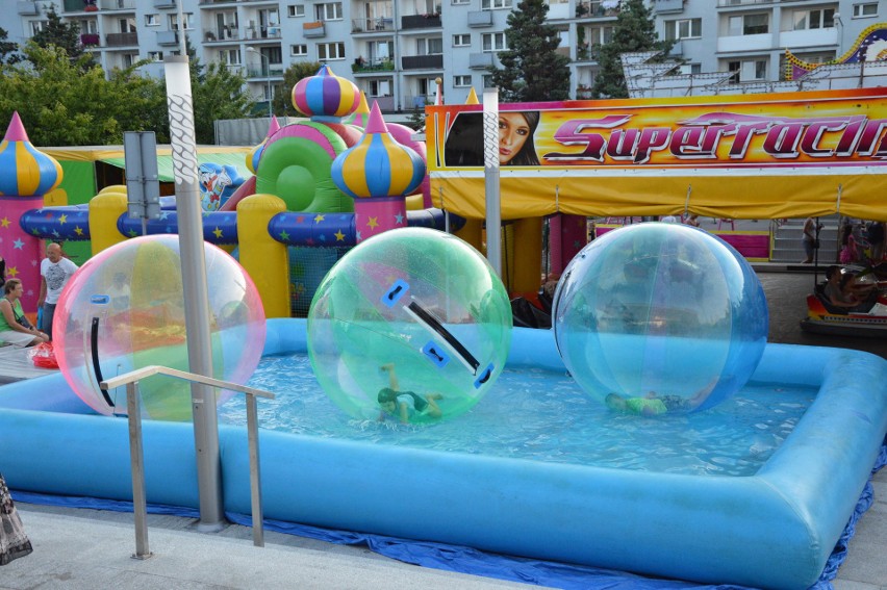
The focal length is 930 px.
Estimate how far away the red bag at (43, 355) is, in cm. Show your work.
Edges: (28, 355), (56, 355)
Real span ≈ 29.7 cm
Apparent span = 56 - 28 = 28 px
Distance = focal length × real span / apparent span = 930 × 29.7 / 28 = 986.5 cm
